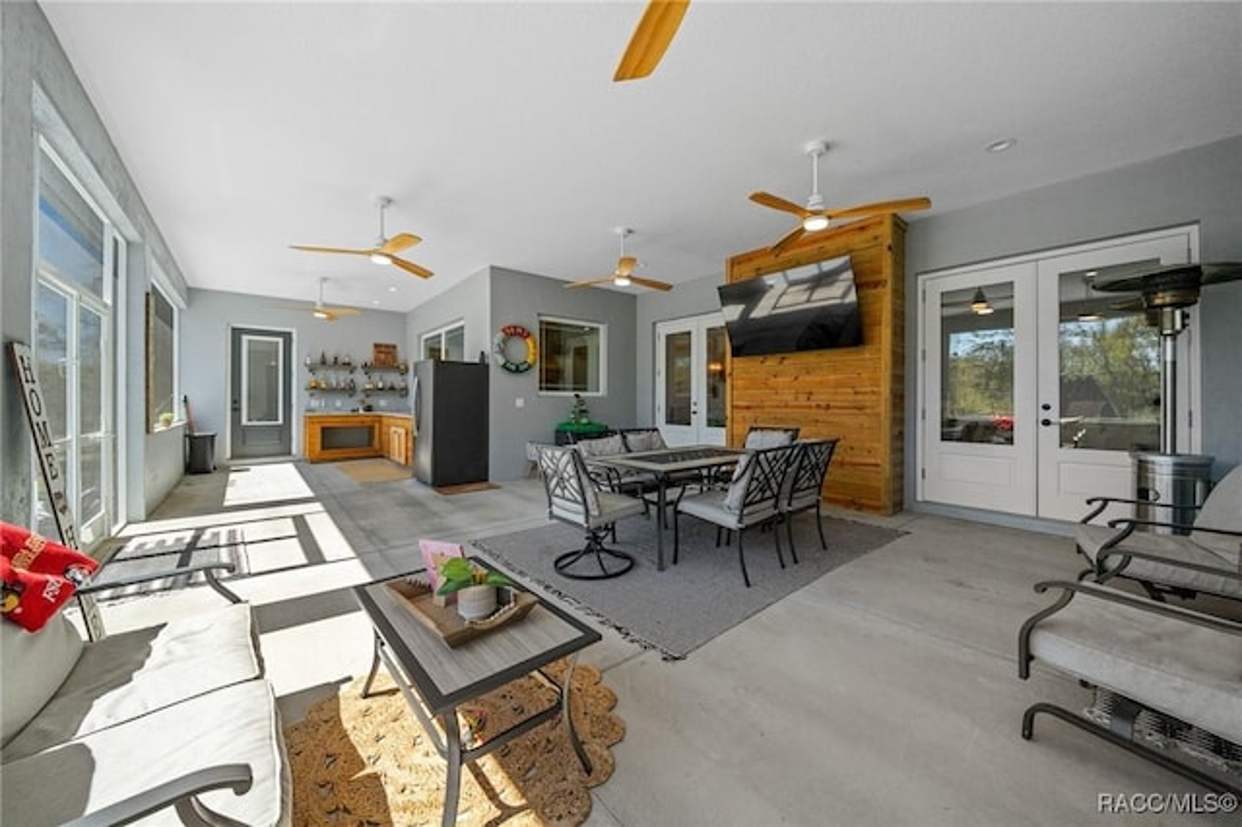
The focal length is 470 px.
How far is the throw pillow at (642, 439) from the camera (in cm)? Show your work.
Endpoints: (624, 443), (664, 439)
Actual size ≈ 38.0 cm
Size in the image = √((664 − 624)² + (443 − 439)²) = 40 px
Distance from the camera = focal length × actual size ÷ size in the image = 470 × 38.0 ÷ 40 = 446.5 cm
